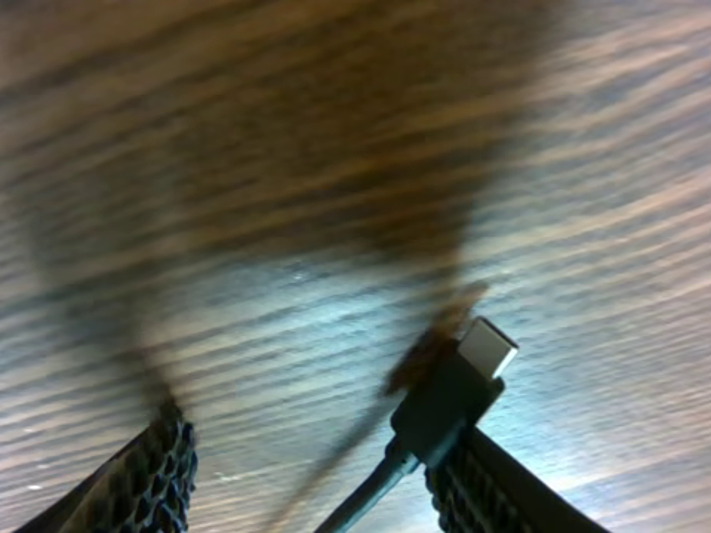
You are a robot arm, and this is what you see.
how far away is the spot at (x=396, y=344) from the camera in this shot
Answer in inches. 3.5 in.
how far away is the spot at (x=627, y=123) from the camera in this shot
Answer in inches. 2.7 in.
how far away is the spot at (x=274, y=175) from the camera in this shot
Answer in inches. 2.7 in.
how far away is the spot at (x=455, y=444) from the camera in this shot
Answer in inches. 3.4 in.
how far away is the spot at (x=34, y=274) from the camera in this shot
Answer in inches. 2.9 in.
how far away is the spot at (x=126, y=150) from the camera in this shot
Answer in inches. 2.5 in.
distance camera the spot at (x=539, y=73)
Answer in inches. 2.5 in.
